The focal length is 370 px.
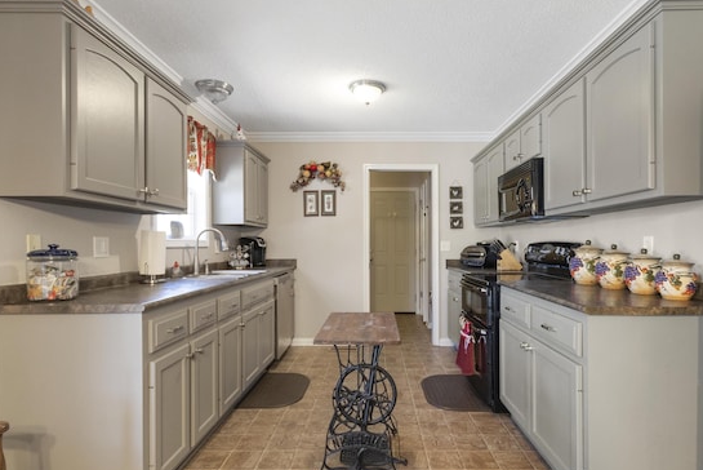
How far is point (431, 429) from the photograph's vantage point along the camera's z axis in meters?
2.32

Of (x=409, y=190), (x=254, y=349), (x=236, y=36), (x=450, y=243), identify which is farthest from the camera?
(x=409, y=190)

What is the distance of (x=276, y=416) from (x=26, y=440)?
1.38 metres

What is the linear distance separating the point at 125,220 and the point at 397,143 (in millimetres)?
2960

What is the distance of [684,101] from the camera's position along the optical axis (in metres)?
1.51

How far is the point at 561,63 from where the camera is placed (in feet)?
8.73

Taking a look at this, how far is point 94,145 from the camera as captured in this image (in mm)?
1705

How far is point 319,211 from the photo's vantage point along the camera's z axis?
14.3ft

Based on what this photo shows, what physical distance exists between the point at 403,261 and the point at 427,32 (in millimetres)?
4505

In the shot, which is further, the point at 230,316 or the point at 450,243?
the point at 450,243

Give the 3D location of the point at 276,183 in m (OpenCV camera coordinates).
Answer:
(-0.87, -0.60, 4.37)

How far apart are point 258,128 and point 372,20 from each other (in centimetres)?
232

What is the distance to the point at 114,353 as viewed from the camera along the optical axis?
155 centimetres

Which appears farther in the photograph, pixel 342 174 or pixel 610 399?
pixel 342 174

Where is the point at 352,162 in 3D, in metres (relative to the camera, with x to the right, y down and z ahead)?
(0.02, -0.85, 4.34)

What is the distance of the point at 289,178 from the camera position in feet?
14.3

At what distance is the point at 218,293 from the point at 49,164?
1078mm

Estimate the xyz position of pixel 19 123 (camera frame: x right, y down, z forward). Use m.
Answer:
(-1.36, -0.46, 1.57)

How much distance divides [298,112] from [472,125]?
6.25 ft

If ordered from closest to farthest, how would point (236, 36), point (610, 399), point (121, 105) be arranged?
1. point (610, 399)
2. point (121, 105)
3. point (236, 36)

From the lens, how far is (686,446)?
1.39 meters

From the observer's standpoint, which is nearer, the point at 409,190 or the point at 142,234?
the point at 142,234

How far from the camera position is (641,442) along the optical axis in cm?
141
